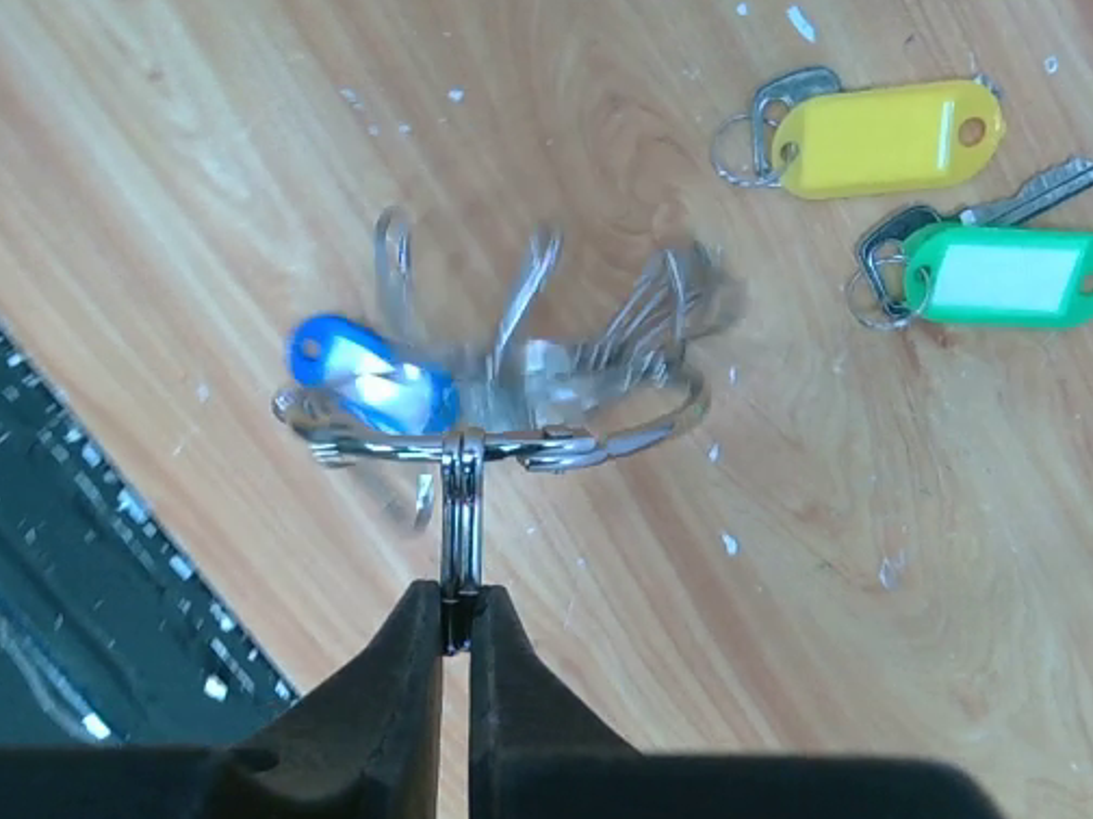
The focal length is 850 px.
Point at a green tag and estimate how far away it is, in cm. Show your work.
Location: (972, 274)
Opposite edges: (1009, 326), (1015, 227)
Apparent size = sqrt((1015 - 1009)**2 + (326 - 227)**2) = 99 px
Actual size ~ 2.2 cm
Depth = focal length * actual size / apparent size = 850 * 2.2 / 99 = 18.9 cm
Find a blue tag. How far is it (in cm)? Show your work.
Location: (395, 393)
Opposite edges: (354, 413), (392, 345)
Apparent size = sqrt((392 - 354)**2 + (413 - 345)**2) = 78 px
Actual size ~ 2.0 cm
Depth = focal length * actual size / apparent size = 850 * 2.0 / 78 = 21.8 cm
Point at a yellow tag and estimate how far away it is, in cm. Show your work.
Location: (905, 137)
Opposite edges: (774, 152), (1002, 127)
Apparent size = sqrt((1002 - 774)**2 + (152 - 127)**2) = 229 px
Actual size ~ 4.9 cm
Depth = focal length * actual size / apparent size = 850 * 4.9 / 229 = 18.2 cm
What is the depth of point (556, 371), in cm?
21.7
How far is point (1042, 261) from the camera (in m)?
0.188
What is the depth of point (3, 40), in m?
0.207
